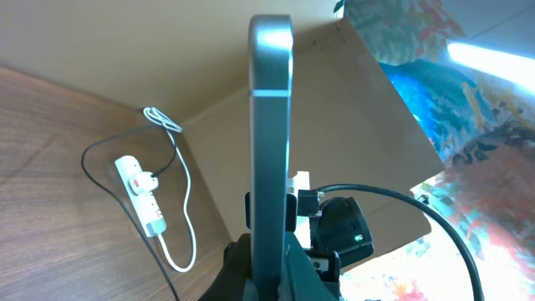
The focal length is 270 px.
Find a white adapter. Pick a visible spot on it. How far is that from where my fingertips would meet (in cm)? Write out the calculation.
Where the fingertips would meet: at (265, 246), depth ≈ 9.5 cm
White adapter: at (140, 183), depth ≈ 61.2 cm
Ahead = object depth - fingertip depth = 61.2 - 9.5 = 51.7 cm
Right of the fingertips ≈ -29.0 cm
Down from the fingertips ≈ 4.0 cm
Straight-line distance = sqrt(ahead^2 + right^2 + down^2) = sqrt(51.7^2 + (-29.0)^2 + 4.0^2) = 59.4 cm
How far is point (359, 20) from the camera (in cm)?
242.5
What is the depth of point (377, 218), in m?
0.909
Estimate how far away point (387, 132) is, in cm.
91.6
